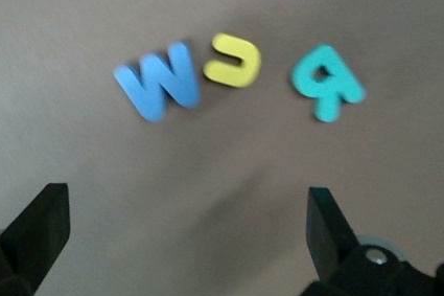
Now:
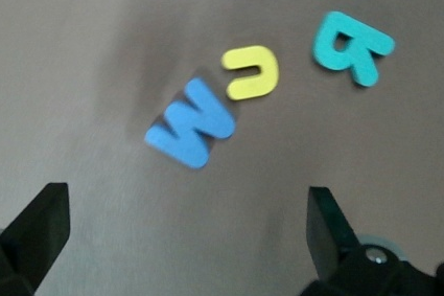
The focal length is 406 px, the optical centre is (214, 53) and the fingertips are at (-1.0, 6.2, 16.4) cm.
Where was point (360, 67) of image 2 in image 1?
[325, 103]
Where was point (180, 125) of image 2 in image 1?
[150, 76]
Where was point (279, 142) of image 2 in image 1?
[228, 132]
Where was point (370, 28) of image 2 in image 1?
[349, 74]
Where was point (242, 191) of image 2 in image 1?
[178, 159]
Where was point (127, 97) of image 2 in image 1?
[115, 30]
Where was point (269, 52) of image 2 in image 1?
[257, 53]
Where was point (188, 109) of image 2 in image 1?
[164, 66]
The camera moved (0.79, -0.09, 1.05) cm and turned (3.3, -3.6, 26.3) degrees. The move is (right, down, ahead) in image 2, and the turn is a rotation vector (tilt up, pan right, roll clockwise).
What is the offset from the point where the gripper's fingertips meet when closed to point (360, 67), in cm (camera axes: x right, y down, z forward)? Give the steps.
Match in image 1: (325, 103)
Lens distortion: small, but there's too little parallax to triangulate reliably
Depth by eye ≈ 18.9 cm
Right of the camera = (x − centre x) × depth / focal length = (360 − 214) × 18.9 / 406 = 6.8 cm
Down from the camera = (y − centre y) × depth / focal length = (67 − 53) × 18.9 / 406 = 0.7 cm
From the fingertips = (right, down, depth) − fingertips = (6.8, 0.7, 18.9) − (-1.0, 6.2, 16.4) = (7.8, -5.5, 2.5) cm
Would the fingertips close on that exact spot? no
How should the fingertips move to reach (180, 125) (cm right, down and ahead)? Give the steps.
Match in image 1: (150, 76)
Lens distortion: small
With the camera's turn undone = (150, 76) rotated by (-3.3, 3.6, -26.3) degrees = (197, 119)
Parallax in x = 197 − 180 = 17 px
Pixels from centre = 197 − 214 = -17 px
Depth = (focal length × move right − pixels from centre × move ahead) / parallax = (406 × 0.79 − (-17) × 1.05) / 17 = (320.74 − (-17.85)) / 17 = 338.59 / 17 = 19.9 cm
Right of the camera = (x − centre x) × depth / focal length = (180 − 214) × 19.9 / 406 = -1.7 cm
Down from the camera = (y − centre y) × depth / focal length = (125 − 53) × 19.9 / 406 = 3.5 cm
From the fingertips = (right, down, depth) − fingertips = (-1.7, 3.5, 19.9) − (-1.0, 6.2, 16.4) = (-0.7, -2.7, 3.5) cm
Would the fingertips close on that exact spot? no
